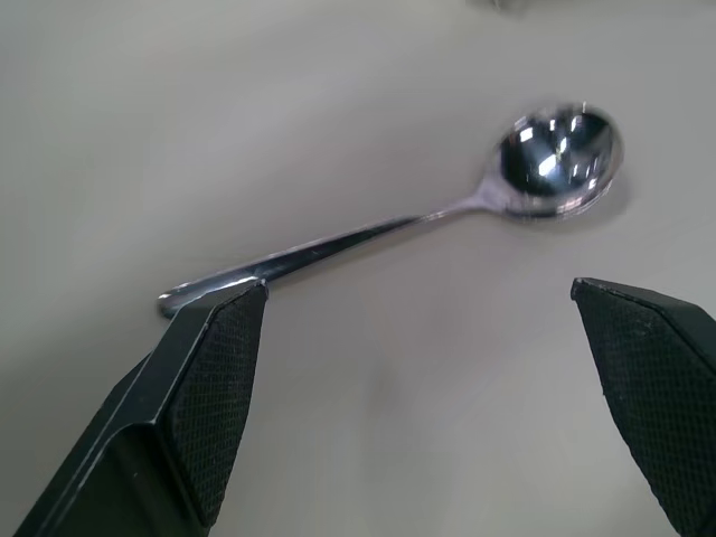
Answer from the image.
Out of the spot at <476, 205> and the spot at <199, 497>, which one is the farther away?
the spot at <476, 205>

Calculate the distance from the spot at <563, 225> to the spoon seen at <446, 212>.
0.046 metres

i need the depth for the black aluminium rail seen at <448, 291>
not in view

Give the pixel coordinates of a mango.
not in view

